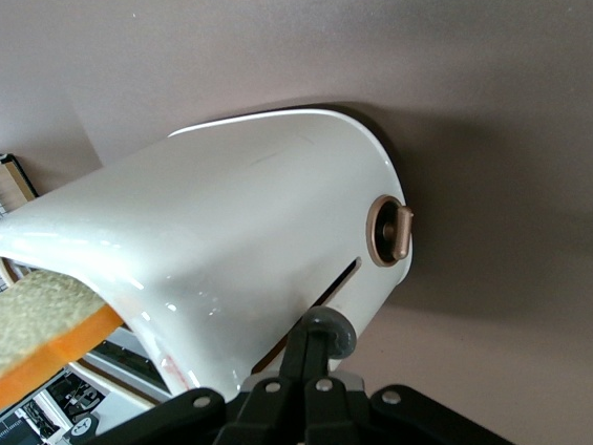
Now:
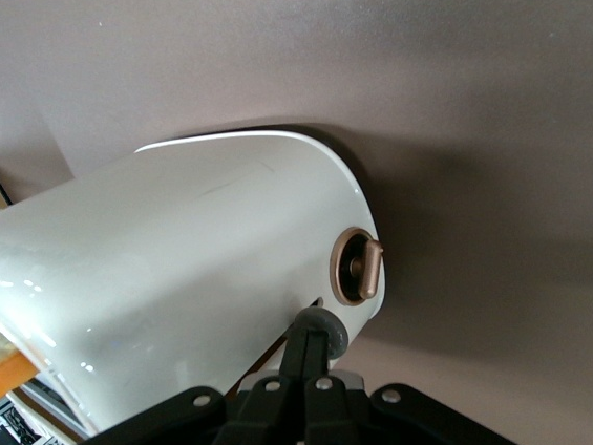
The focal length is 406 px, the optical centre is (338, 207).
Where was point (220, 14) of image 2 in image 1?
[254, 1]
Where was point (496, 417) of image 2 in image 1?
[516, 373]
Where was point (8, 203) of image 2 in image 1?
[35, 194]
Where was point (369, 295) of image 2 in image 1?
[402, 256]
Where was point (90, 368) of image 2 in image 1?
[173, 308]
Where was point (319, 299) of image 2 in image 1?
[358, 259]
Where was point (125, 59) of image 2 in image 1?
[158, 48]
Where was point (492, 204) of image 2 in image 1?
[513, 169]
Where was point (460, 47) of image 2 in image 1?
[483, 24]
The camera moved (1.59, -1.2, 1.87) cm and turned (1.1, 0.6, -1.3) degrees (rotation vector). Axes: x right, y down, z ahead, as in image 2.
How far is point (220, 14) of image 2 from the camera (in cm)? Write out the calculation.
Same point in image 1: (254, 1)
Lens distortion: small
Corrected for the turn = (254, 1) rotated by (-1.1, -0.6, 1.3) degrees = (255, 8)
Disparity in x = 255 − 220 = 35 px
Pixels from centre = 255 − 338 = -83 px
Depth = (focal length × move right − pixels from centre × move ahead) / disparity = (406 × 1.59 − (-83) × 1.87) / 35 = (645.54 − (-155.21)) / 35 = 800.75 / 35 = 22.9 cm
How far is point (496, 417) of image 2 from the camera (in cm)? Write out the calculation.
Same point in image 1: (516, 373)
Lens distortion: small
Corrected for the turn = (516, 373) rotated by (-1.1, -0.6, 1.3) degrees = (508, 385)
Disparity in y = 385 − 417 = -32 px
Pixels from centre = 385 − 207 = 178 px
Depth = (focal length × move down − pixels from centre × move ahead) / disparity = (406 × (-1.2) − 178 × 1.87) / (-32) = (-487.2 − 332.86) / (-32) = -820.06 / (-32) = 25.6 cm
